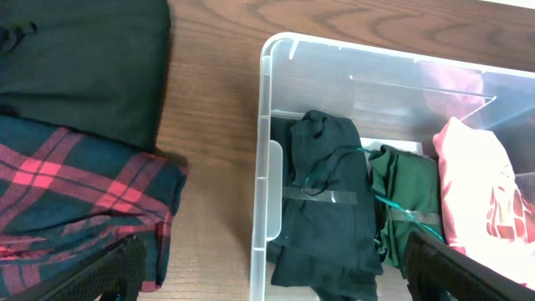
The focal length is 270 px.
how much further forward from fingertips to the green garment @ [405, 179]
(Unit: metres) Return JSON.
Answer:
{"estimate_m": 0.189}
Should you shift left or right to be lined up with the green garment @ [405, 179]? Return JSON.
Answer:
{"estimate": "right"}
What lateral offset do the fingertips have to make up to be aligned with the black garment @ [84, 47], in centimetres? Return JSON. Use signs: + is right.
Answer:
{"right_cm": -20.4}
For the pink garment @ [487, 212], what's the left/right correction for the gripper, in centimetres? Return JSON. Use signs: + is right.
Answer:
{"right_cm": 24.6}
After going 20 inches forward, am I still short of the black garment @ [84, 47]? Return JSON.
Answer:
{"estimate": false}
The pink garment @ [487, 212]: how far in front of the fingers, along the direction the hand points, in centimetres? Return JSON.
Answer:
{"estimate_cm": 17.1}
